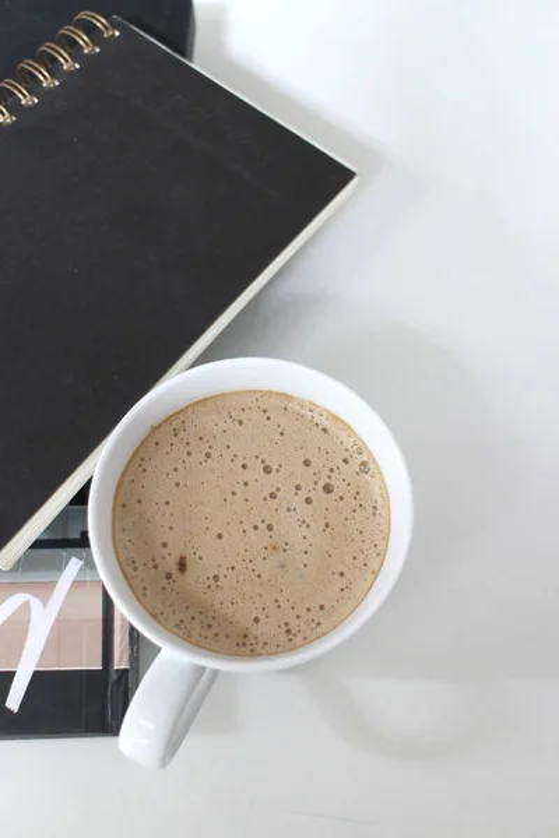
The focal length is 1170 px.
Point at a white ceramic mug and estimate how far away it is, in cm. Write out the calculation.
Pixel: (187, 659)
Endpoints: (134, 757), (305, 369)
Apparent size = √((305 - 134)² + (757 - 369)²) = 424 px
Physical size ≈ 12.0 cm
Distance from the camera = focal length × physical size / apparent size = 1170 × 12.0 / 424 = 33.1 cm
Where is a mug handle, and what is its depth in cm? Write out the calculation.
Pixel: (164, 710)
Endpoints: (136, 761), (189, 661)
Apparent size = √((189 - 136)² + (761 - 661)²) = 113 px
Physical size ≈ 3.0 cm
Distance from the camera = focal length × physical size / apparent size = 1170 × 3.0 / 113 = 31.1 cm
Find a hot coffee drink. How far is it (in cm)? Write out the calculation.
Pixel: (250, 523)
Endpoints: (116, 542), (387, 503)
Apparent size = √((387 - 116)² + (542 - 503)²) = 274 px
Physical size ≈ 8.2 cm
Distance from the camera = focal length × physical size / apparent size = 1170 × 8.2 / 274 = 35.0 cm
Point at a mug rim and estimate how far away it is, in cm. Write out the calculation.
Pixel: (127, 592)
Endpoints: (91, 500), (407, 548)
Apparent size = √((407 - 91)² + (548 - 500)²) = 320 px
Physical size ≈ 8.8 cm
Distance from the camera = focal length × physical size / apparent size = 1170 × 8.8 / 320 = 32.2 cm
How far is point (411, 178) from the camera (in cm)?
45.3
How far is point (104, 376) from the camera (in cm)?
37.1
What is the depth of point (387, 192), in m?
0.449
